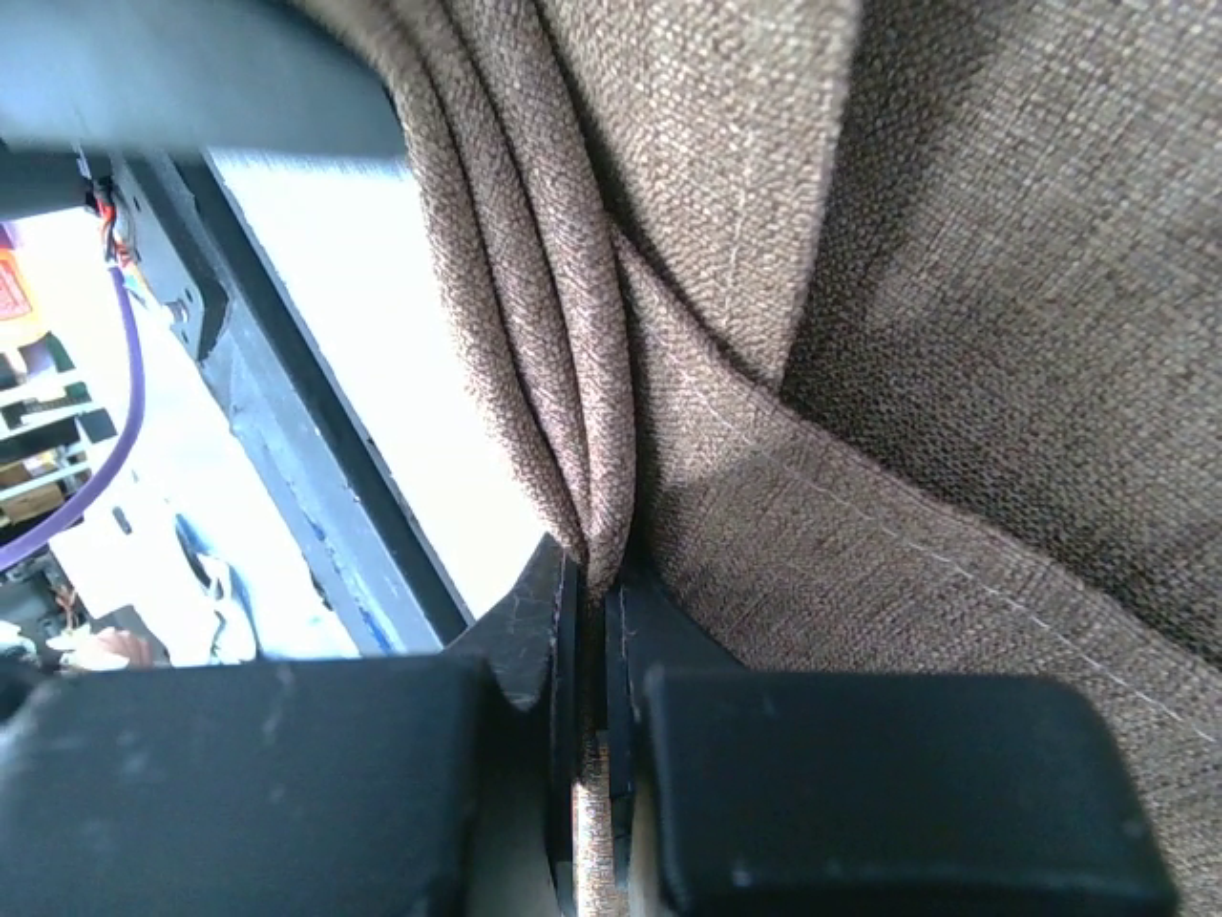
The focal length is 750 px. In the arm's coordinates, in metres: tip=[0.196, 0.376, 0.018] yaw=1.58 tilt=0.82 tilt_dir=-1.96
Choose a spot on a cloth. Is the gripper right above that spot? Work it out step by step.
Cloth: at (829, 291)
Going straight down, the gripper lands at: (617, 536)
Error right in the image ≈ 0.040 m
Error up in the image ≈ 0.064 m
Image right, in the arm's axes = (cos(yaw), sin(yaw)) = (cos(1.58), sin(1.58)) = (-0.009, 1.000)
Image up, in the arm's axes = (-sin(yaw), cos(yaw)) = (-1.000, -0.009)
Move = error right · image right + error up · image up = 0.040 · (-0.009, 1.000) + 0.064 · (-1.000, -0.009) = (-0.064, 0.039) m
New position = tip + move = (0.196, 0.376) + (-0.064, 0.039) = (0.132, 0.415) m
Distance to move = √((-0.064)² + 0.039²) = 0.075 m
Lined up (within 0.02 m)? 0.075 ≥ 0.02, so no
